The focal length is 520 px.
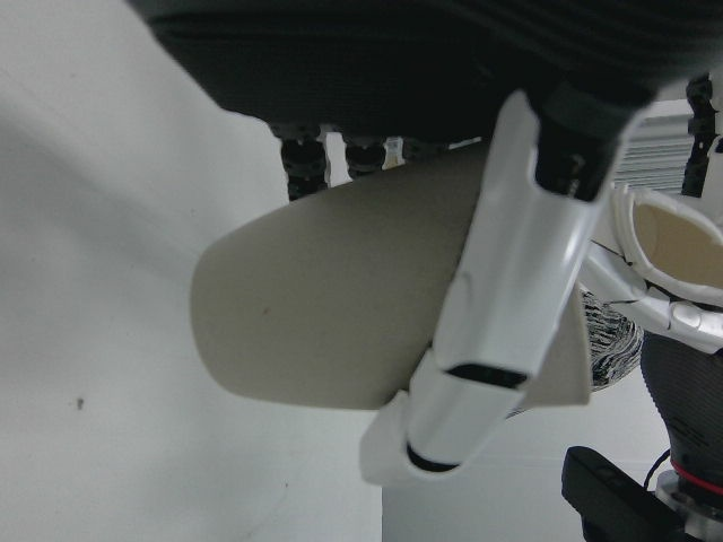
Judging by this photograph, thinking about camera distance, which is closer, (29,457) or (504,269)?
(504,269)

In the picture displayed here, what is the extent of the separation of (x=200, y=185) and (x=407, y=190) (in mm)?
387

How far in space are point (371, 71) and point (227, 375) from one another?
88 mm

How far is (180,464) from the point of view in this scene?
16.57 inches

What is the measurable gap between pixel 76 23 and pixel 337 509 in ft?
2.448

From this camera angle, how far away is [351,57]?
0.246 ft

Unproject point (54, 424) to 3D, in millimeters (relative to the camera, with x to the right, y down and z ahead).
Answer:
(-179, 90, 302)

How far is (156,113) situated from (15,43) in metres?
0.126

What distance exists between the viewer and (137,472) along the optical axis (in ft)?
1.213

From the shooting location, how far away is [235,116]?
0.542m

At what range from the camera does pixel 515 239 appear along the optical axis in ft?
0.256

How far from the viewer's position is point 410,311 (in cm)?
11.1

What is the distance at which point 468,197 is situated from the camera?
109 millimetres

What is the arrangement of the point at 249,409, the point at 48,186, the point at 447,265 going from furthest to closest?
1. the point at 249,409
2. the point at 48,186
3. the point at 447,265

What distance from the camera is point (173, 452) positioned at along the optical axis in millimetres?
413

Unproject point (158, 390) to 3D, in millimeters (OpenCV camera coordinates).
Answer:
(-156, 92, 398)

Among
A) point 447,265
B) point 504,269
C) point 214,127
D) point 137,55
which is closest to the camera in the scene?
point 504,269

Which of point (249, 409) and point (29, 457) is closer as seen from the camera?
point (29, 457)

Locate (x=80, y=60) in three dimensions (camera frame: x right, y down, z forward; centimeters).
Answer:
(-18.0, -13.3, 33.1)

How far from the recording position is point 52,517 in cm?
29.7

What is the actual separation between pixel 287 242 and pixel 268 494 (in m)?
0.532

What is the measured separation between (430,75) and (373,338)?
58 mm

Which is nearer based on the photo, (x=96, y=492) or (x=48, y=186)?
(x=48, y=186)
